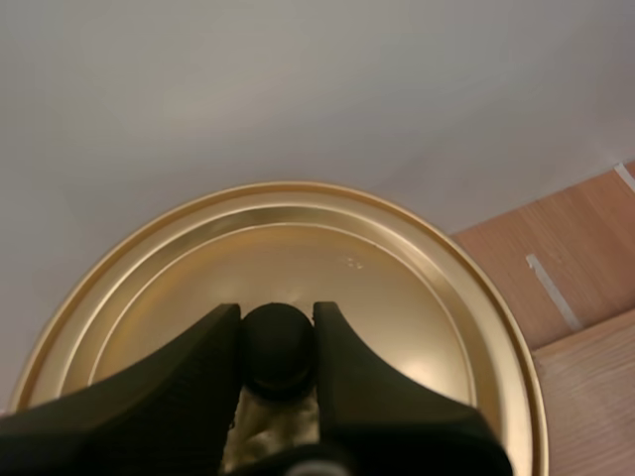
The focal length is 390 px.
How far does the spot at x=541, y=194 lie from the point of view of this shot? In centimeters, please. 45.7 cm or so.
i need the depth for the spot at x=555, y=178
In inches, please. It's roughly 16.9 in from the lens.
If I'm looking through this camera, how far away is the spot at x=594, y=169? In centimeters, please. Roughly 45.2 cm.
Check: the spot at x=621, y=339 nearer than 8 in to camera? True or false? false
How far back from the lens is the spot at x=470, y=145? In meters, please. Maybe 0.322 m.
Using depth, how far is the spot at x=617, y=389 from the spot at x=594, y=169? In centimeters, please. Approximately 24.5 cm.
